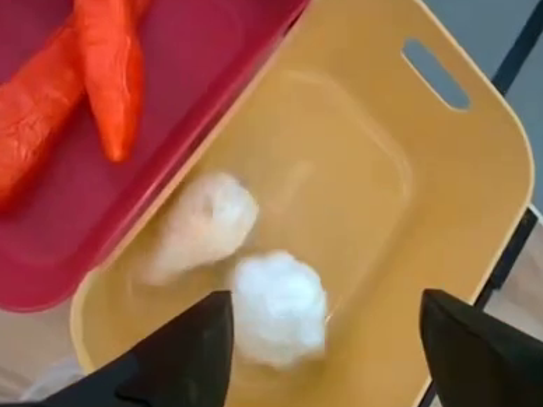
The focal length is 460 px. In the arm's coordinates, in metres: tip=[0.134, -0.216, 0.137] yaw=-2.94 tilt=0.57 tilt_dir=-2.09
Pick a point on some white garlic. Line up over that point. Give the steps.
White garlic: at (279, 306)
Going straight down, the gripper lands at: (199, 285)
Error right in the picture ≈ 0.027 m
Error up in the picture ≈ -0.009 m
Picture right, in the arm's axes = (cos(yaw), sin(yaw)) = (cos(-2.94), sin(-2.94)) = (-0.980, -0.200)
Picture up, in the arm's axes = (-sin(yaw), cos(yaw)) = (0.200, -0.980)
Move = error right × picture right + error up × picture up = 0.027 × (-0.980, -0.200) + (-0.009) × (0.200, -0.980) = (-0.028, 0.003) m
Goal = tip + move = (0.134, -0.216) + (-0.028, 0.003) = (0.106, -0.213) m
Distance to move = √((-0.028)² + 0.003²) = 0.028 m
Lined up before moving (within 0.02 m)? 0.028 ≥ 0.02, so no
